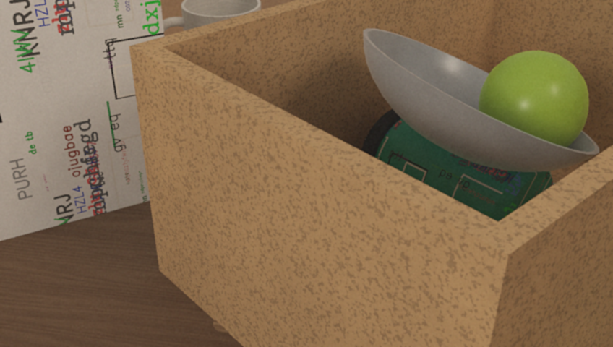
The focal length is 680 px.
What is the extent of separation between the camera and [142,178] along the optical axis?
1.808ft

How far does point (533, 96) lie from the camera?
41.9 cm

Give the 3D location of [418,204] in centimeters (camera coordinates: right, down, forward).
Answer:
(4.3, 1.2, 26.4)

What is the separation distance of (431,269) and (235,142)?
12.8 cm

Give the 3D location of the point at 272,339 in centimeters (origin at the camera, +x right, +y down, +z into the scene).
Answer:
(-1.9, 9.6, 39.6)

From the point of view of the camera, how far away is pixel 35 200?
51.6 centimetres

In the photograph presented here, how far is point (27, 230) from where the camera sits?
0.525 metres

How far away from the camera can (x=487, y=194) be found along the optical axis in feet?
1.500

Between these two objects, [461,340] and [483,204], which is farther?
[483,204]

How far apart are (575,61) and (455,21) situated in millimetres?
110

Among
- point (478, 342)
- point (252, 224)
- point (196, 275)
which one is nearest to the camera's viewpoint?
point (478, 342)

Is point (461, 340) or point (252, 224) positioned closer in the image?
point (461, 340)

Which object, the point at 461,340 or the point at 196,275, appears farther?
the point at 196,275

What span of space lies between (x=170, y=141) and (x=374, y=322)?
0.551 ft

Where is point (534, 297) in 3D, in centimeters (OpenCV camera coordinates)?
(9.1, 5.0, 27.4)

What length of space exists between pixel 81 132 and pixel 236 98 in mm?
212

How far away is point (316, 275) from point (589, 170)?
13.4cm

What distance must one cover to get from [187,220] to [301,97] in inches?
5.19

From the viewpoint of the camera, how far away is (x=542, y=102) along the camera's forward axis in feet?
1.371

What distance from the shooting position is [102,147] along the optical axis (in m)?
0.522

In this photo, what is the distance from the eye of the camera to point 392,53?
1.612ft

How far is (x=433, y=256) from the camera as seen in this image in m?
0.268

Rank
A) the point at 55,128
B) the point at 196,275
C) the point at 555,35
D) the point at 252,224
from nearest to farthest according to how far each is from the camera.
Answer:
the point at 252,224, the point at 196,275, the point at 55,128, the point at 555,35
